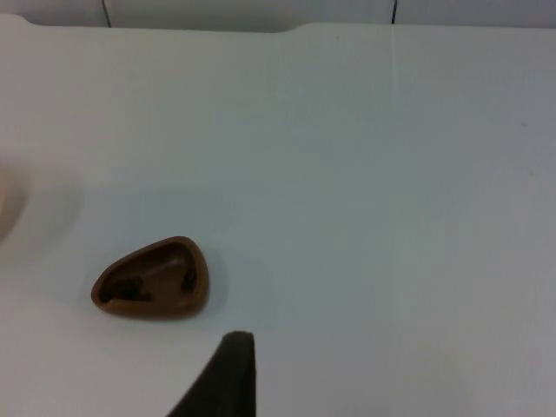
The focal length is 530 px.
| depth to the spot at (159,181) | 54.4 cm |
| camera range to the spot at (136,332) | 43.4 cm |
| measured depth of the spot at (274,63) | 67.3 cm |
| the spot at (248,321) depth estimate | 43.7 cm |
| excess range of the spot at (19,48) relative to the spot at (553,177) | 17.0 cm |
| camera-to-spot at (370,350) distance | 41.9 cm |
